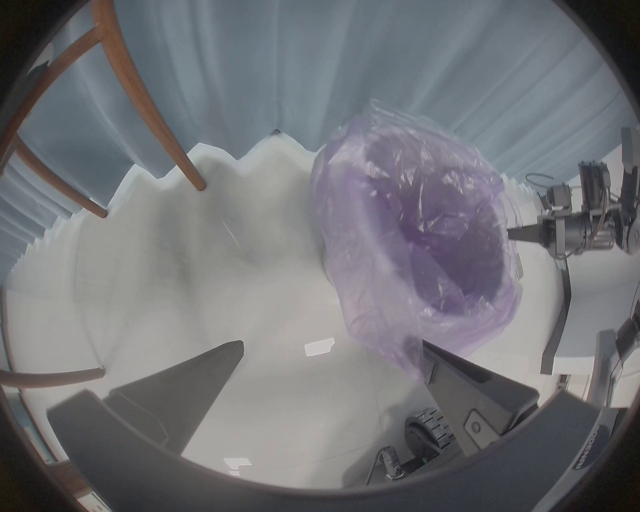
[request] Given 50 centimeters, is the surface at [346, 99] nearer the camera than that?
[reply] Yes.
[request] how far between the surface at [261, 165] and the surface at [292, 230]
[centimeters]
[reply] 19.9 centimeters.
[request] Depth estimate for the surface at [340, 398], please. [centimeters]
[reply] 29.1 centimeters.
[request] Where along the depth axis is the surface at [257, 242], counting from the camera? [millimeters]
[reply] 342 millimeters.
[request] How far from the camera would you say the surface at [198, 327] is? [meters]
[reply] 0.275 meters.
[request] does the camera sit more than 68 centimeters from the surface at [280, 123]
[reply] No.
